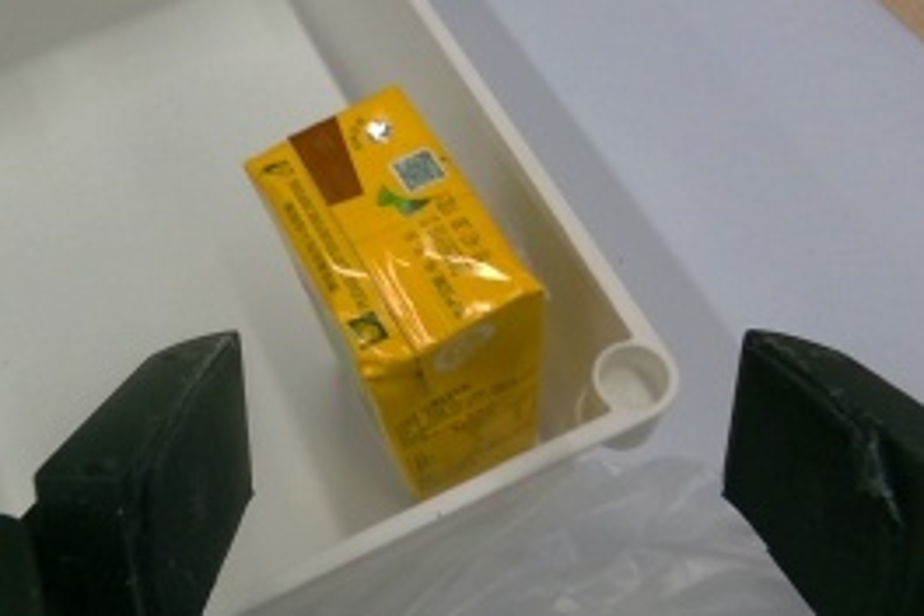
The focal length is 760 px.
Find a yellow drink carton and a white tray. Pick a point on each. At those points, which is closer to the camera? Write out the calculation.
Yellow drink carton: at (428, 299), depth ≈ 14.8 cm
White tray: at (54, 82), depth ≈ 33.1 cm
Compare the depths: 14.8 < 33.1
Closer: yellow drink carton
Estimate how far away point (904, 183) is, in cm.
27.9
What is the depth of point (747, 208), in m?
0.281
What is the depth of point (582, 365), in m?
0.202
